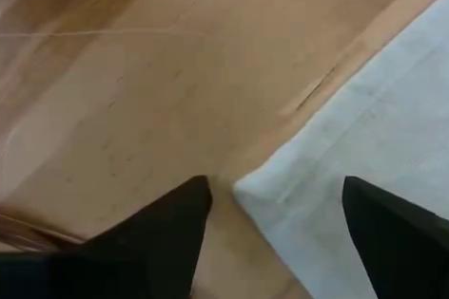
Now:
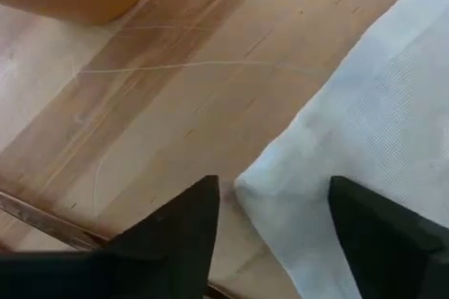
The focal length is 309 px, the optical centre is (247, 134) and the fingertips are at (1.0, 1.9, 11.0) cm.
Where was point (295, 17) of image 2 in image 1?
out of view
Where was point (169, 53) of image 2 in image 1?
[87, 18]
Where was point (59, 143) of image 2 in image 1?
out of view
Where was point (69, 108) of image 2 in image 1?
out of view
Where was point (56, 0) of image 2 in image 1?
out of view
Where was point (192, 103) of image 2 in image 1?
[114, 74]
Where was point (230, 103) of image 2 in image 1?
[156, 75]
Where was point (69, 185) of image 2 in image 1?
out of view
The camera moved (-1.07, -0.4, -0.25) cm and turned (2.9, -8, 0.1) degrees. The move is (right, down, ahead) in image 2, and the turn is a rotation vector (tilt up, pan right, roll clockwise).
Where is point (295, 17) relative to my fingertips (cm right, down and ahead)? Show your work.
In image 1: out of view, so can't triangulate
Estimated depth ~ 11.5 cm
Right of the camera = (x - centre x) * depth / focal length = (295 - 247) * 11.5 / 309 = 1.8 cm
Down from the camera = (y - centre y) * depth / focal length = (17 - 134) * 11.5 / 309 = -4.4 cm
Offset = (right, down, depth) - fingertips = (1.8, -4.4, 11.5) - (1.0, 1.9, 11.0) = (0.8, -6.3, 0.5) cm
Is that point where the fingertips would close? no
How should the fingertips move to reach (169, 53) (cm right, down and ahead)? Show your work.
In image 1: (87, 18)
Lens distortion: small
Corrected for the turn = (87, 18) rotated by (-2.9, 8, -0.1) degrees = (140, 42)
Disparity in x = 140 - 169 = -29 px
Pixels from centre = 140 - 247 = -107 px
Depth = (focal length * move right - pixels from centre * move ahead) / disparity = (309 * (-1.07) - (-107) * (-0.25)) / (-29) = (-330.63 - 26.75) / (-29) = -357.38 / (-29) = 12.3 cm
Right of the camera = (x - centre x) * depth / focal length = (169 - 247) * 12.3 / 309 = -3.1 cm
Down from the camera = (y - centre y) * depth / focal length = (53 - 134) * 12.3 / 309 = -3.2 cm
Offset = (right, down, depth) - fingertips = (-3.1, -3.2, 12.3) - (1.0, 1.9, 11.0) = (-4.1, -5.1, 1.3) cm
Is that point where the fingertips would close? no
